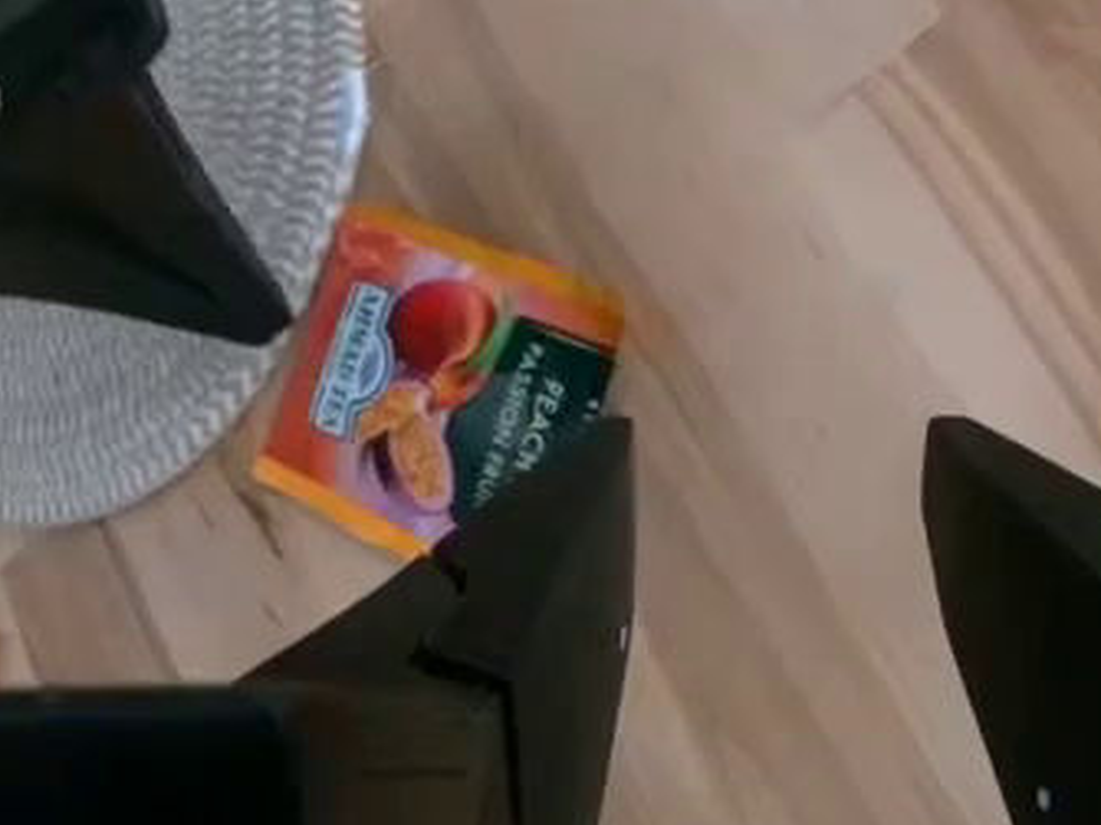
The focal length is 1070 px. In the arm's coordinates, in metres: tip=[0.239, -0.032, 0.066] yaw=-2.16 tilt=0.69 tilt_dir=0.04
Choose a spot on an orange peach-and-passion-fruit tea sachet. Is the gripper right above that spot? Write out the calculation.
Orange peach-and-passion-fruit tea sachet: pixel (455, 336)
Where the gripper would land: (959, 460)
Gap right in the picture ~ -0.100 m
Gap up in the picture ~ 0.025 m
Picture right, in the arm's axes = (cos(yaw), sin(yaw)) = (cos(-2.16), sin(-2.16)) = (-0.556, -0.831)
Picture up, in the arm's axes = (-sin(yaw), cos(yaw)) = (0.831, -0.556)
Move = gap right * picture right + gap up * picture up = -0.100 * (-0.556, -0.831) + 0.025 * (0.831, -0.556) = (0.076, 0.069) m
Goal = tip + move = (0.239, -0.032) + (0.076, 0.069) = (0.315, 0.037) m
Length of the move = sqrt(0.076**2 + 0.069**2) = 0.103 m
Lined up (within 0.02 m)? 0.103 >= 0.02, so no
